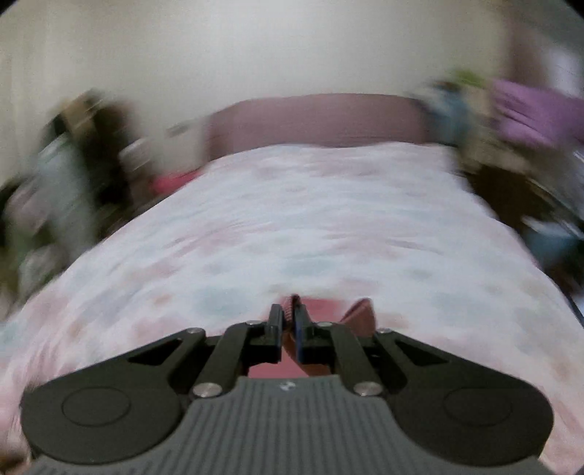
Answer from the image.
Query: Which lies at a shorter distance from the camera: the spot at pixel [319, 77] or the spot at pixel [236, 212]? Answer in a sentence.
Result: It looks like the spot at pixel [236, 212] is nearer.
Query: Where in the image do you see a mauve headboard, and how far from the camera (in feet)? (Use "unknown" if it's out of view.)
Result: [318, 119], 6.3 feet
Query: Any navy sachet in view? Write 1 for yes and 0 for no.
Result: 0
Query: Say which is nearer to the lens: the spot at pixel [390, 133] or the spot at pixel [220, 258]. Tell me briefly.
Result: Should be the spot at pixel [220, 258].
